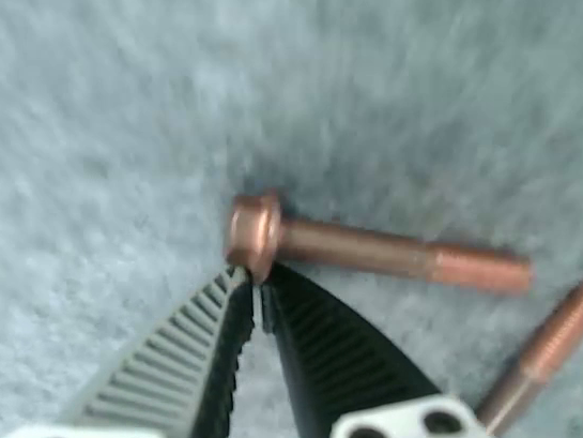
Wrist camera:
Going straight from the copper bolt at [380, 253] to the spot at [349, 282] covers 1.3cm.
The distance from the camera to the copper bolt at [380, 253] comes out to 10.7cm.
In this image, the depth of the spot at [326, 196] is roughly 10.3cm.
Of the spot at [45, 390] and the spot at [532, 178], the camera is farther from the spot at [45, 390].
